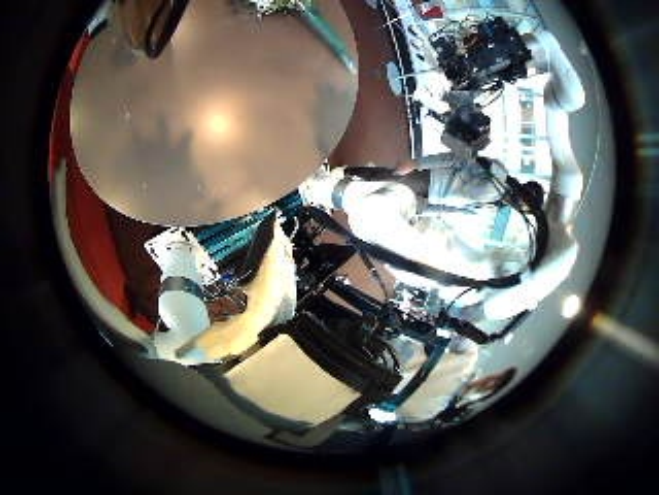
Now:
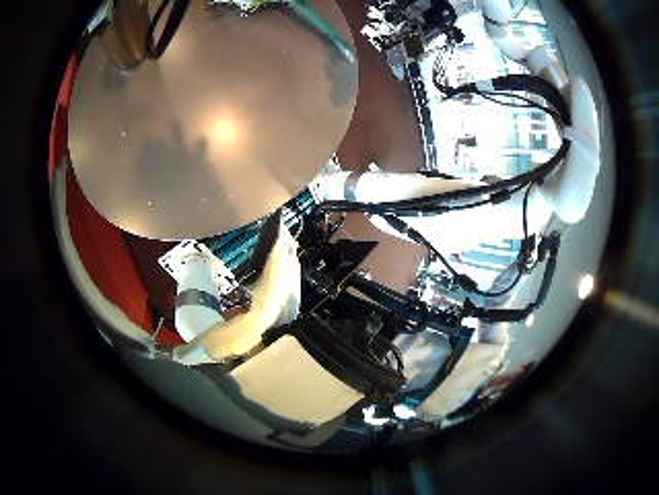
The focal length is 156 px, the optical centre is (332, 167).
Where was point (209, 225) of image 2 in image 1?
[200, 215]
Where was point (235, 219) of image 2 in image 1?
[226, 212]
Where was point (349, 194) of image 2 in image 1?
[336, 199]
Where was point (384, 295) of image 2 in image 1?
[361, 301]
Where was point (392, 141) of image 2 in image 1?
[381, 153]
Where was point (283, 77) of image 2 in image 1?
[287, 80]
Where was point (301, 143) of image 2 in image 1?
[297, 145]
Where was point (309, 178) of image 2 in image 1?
[300, 180]
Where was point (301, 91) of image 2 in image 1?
[303, 96]
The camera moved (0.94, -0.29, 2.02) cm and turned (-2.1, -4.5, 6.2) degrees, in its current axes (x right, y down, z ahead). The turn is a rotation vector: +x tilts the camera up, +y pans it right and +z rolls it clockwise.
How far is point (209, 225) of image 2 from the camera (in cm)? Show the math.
In image 1: (200, 215)
Lens distortion: too large to triangulate
Depth by eye: about 23.7 cm
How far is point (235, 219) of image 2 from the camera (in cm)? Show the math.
In image 1: (226, 212)
Lens distortion: too large to triangulate
Depth by eye: about 27.2 cm
